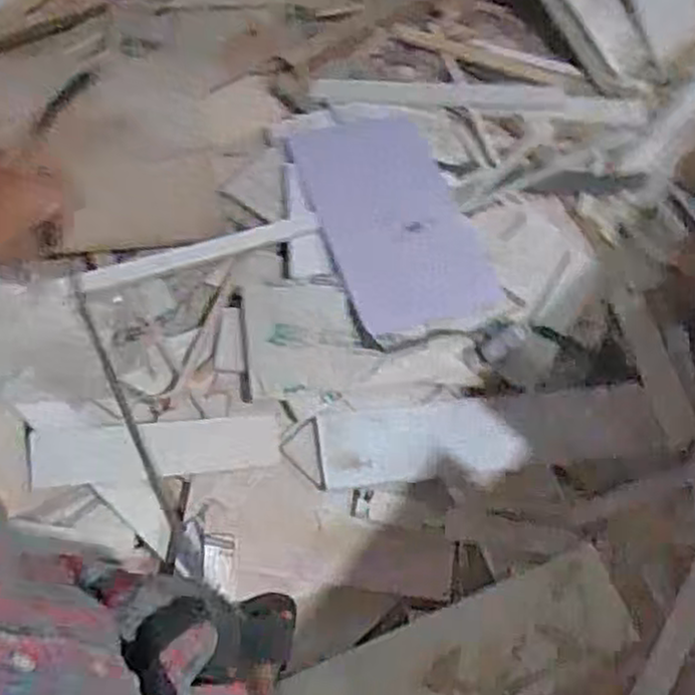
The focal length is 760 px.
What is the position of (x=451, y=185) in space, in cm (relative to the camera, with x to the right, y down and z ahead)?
(23.3, -36.0, 170.6)

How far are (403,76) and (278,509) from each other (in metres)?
1.073

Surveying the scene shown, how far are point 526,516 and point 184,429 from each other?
66.1cm

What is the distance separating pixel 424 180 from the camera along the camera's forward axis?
5.612 feet

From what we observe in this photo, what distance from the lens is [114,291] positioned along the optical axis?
150.9 centimetres

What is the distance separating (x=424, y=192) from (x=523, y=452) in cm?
62.7

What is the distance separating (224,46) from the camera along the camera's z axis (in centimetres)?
181.1

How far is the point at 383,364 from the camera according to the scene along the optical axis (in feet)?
4.897

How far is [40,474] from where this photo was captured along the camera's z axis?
138.3cm

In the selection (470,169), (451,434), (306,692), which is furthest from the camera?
(470,169)

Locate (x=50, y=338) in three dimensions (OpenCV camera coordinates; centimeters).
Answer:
(-53.8, -1.3, 143.2)

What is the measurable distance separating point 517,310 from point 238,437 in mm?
635

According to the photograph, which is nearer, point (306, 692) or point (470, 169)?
point (306, 692)

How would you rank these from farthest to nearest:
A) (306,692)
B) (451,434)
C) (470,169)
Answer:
(470,169) → (451,434) → (306,692)

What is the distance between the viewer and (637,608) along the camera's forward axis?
1309 mm

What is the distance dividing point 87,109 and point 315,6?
2.148 ft

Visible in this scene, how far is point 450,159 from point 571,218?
1.014 feet

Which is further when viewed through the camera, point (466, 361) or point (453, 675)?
point (466, 361)

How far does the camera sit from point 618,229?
165.9 centimetres

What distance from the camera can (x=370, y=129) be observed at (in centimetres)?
176.0

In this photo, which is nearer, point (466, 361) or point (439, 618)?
point (439, 618)

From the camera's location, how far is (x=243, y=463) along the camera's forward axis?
1.425m

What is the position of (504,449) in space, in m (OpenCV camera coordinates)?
(0.304, 0.197, 1.438)
